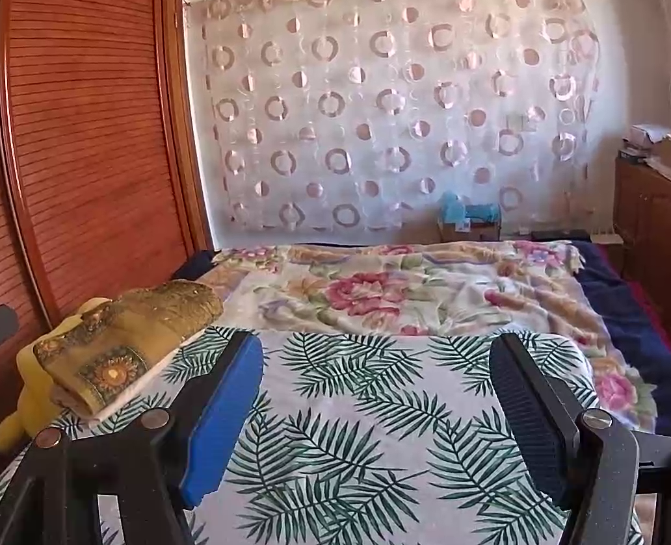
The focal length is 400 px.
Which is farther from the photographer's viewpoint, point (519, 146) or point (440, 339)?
point (519, 146)

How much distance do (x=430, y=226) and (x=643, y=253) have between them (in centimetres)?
116.4

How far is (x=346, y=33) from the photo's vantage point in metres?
1.86

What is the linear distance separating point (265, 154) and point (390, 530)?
2186 millimetres

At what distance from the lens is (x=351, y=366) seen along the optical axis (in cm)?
51.2

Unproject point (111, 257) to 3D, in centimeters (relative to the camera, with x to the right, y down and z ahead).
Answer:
(-67.1, -3.0, 108.0)

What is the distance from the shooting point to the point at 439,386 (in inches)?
17.87

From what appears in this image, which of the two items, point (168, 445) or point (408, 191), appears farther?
point (408, 191)

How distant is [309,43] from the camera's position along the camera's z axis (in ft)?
6.33

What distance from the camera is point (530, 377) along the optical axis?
3.50 inches

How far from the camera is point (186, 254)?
1.47 meters

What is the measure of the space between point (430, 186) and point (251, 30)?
1.35 m

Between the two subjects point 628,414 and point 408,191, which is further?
point 408,191

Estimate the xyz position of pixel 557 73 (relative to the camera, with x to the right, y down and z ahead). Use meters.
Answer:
(1.126, -1.010, 1.668)

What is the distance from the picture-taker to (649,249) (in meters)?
1.51

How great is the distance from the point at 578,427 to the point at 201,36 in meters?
2.58

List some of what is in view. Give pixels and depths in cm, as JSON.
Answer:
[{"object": "wardrobe", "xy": [74, 105], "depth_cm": 87.8}]

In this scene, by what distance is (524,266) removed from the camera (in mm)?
1254
